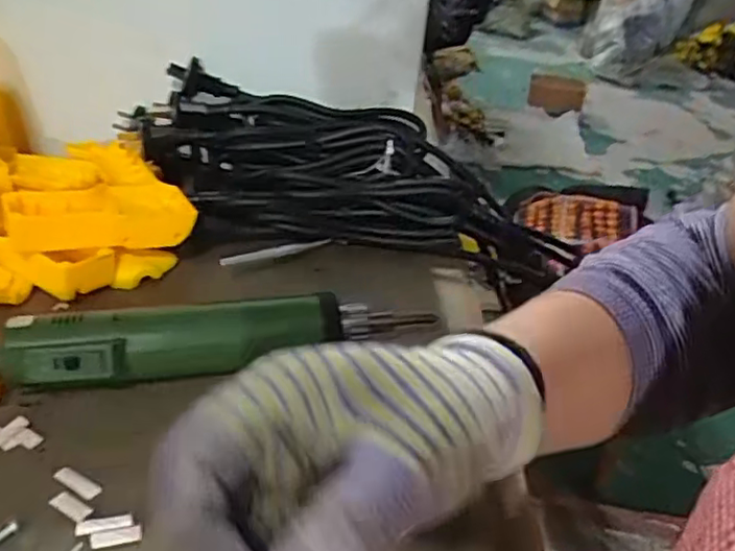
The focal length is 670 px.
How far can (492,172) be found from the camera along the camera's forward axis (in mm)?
2564

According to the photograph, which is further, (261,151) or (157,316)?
(261,151)

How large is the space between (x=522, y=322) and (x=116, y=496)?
204mm

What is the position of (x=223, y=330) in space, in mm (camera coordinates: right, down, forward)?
(-82, 31, 379)

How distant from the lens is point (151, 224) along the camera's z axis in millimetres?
448

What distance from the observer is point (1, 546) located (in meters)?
0.282

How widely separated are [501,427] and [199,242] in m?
0.323

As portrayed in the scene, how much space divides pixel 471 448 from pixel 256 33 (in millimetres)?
440

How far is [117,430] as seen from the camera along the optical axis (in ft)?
1.132

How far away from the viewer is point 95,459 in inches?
12.86

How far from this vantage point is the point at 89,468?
12.66 inches

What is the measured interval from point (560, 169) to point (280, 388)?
2773mm

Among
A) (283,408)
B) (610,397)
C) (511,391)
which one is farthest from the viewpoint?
(610,397)

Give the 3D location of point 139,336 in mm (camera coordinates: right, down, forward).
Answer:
(-125, 33, 362)

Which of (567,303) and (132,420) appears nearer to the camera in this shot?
(567,303)

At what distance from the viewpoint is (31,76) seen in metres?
0.636

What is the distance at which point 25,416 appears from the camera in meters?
0.345

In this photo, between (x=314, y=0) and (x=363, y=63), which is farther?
(x=363, y=63)

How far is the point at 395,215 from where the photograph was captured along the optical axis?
52.2 centimetres

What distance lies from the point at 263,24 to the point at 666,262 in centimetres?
35.7

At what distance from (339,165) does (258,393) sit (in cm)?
35.0

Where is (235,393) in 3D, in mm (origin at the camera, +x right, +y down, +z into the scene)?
(-40, 36, 200)

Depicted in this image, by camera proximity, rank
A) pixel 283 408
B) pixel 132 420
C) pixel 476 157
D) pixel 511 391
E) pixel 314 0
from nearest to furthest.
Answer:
pixel 283 408 < pixel 511 391 < pixel 132 420 < pixel 314 0 < pixel 476 157
